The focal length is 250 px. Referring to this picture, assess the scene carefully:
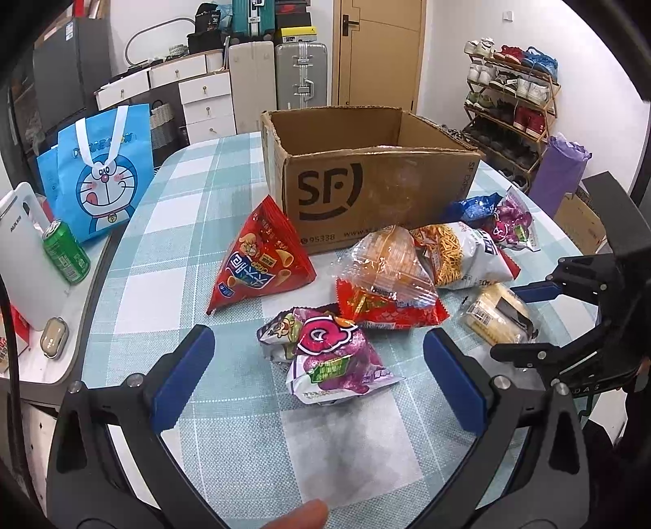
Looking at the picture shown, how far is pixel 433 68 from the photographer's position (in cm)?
176.6

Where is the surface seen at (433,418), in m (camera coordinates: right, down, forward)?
(0.079, 0.113, 0.131)

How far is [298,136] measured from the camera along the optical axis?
0.296 m

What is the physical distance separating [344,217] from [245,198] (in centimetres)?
16.2

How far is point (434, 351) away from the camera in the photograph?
0.313 ft

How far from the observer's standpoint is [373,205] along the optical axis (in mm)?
213

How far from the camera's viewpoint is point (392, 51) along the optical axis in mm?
1705

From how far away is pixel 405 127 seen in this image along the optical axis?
0.992 feet

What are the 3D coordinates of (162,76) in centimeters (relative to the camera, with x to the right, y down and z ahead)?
(-99.5, -113.9, 106.0)

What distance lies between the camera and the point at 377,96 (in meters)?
2.031

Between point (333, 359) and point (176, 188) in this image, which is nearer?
point (333, 359)

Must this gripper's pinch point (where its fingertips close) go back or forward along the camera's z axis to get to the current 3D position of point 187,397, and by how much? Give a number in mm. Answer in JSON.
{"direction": "back", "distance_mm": 57}

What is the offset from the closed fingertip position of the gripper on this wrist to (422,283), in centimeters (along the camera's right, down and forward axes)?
(5.9, -1.9, 0.2)

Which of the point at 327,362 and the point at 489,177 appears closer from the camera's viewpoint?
the point at 327,362

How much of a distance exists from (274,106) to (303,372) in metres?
1.763

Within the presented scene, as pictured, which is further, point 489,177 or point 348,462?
point 489,177

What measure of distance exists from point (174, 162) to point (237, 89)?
1.286m

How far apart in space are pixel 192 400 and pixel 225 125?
5.789 ft

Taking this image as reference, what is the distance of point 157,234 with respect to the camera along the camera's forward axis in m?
0.265

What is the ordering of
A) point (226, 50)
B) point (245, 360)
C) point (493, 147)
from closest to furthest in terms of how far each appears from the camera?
point (245, 360) → point (226, 50) → point (493, 147)

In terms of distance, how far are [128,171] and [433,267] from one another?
550mm

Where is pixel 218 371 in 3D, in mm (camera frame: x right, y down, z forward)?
(-72, 85, 156)

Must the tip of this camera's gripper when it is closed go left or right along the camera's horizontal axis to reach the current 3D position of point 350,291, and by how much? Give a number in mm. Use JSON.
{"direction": "right", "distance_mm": 24}

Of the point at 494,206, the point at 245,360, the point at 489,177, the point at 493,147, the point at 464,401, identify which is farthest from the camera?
the point at 493,147

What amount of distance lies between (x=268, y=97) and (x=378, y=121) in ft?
4.873

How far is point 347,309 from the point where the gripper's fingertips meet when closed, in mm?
42

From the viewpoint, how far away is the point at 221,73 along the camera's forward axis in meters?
1.209
